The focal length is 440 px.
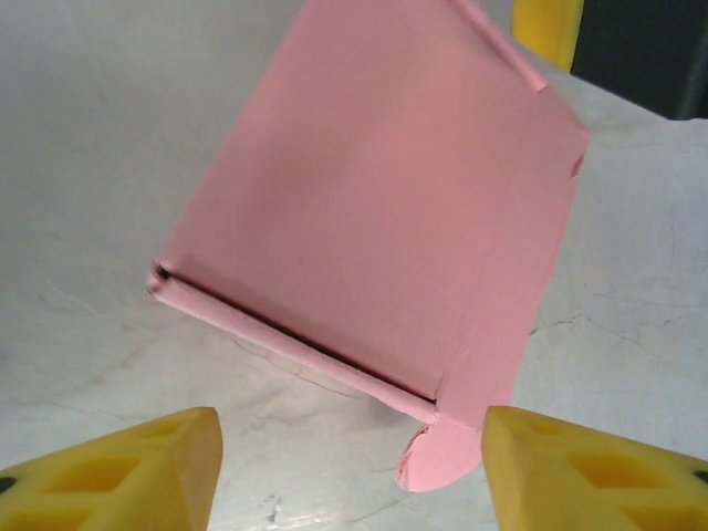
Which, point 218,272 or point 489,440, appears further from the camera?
point 218,272

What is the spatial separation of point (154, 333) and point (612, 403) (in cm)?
26.4

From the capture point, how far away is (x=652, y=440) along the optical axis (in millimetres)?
282

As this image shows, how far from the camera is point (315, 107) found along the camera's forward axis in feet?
0.443

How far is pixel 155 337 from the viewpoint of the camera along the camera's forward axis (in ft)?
0.483

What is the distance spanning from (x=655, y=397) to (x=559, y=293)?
118mm

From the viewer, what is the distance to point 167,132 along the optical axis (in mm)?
154

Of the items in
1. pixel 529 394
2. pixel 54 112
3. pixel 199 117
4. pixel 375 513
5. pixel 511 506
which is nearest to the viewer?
pixel 511 506

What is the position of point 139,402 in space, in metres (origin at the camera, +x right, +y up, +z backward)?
(-0.069, -0.045, -0.143)

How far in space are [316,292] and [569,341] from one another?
18.5cm

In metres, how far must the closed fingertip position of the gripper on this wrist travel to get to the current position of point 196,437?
0.032

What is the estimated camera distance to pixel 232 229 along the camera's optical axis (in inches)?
4.70

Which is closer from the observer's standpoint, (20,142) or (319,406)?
(20,142)

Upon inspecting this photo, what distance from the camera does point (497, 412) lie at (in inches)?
3.39

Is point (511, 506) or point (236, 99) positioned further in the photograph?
point (236, 99)

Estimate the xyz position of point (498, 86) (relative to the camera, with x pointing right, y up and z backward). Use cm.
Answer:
(6.1, 7.3, -17.6)

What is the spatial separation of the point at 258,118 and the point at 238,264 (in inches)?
1.70

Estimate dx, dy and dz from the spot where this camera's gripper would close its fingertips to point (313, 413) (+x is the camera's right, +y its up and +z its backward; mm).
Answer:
(-14, -23, -79)

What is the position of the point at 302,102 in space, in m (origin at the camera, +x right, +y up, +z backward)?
(-0.014, 0.051, -0.133)

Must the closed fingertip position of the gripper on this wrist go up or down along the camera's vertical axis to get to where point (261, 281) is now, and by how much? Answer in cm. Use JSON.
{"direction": "up", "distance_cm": 3.1}

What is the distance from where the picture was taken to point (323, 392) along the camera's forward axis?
0.175 m

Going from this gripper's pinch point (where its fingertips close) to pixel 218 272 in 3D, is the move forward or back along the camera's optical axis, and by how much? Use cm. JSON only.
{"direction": "forward", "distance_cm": 2.3}

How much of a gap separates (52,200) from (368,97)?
0.107m

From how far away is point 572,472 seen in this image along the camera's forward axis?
6.3cm

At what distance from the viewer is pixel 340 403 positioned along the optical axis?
17.8 centimetres

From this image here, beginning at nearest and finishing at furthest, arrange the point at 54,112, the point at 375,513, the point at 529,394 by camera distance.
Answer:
the point at 54,112
the point at 375,513
the point at 529,394

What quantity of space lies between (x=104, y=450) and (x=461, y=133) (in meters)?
0.149
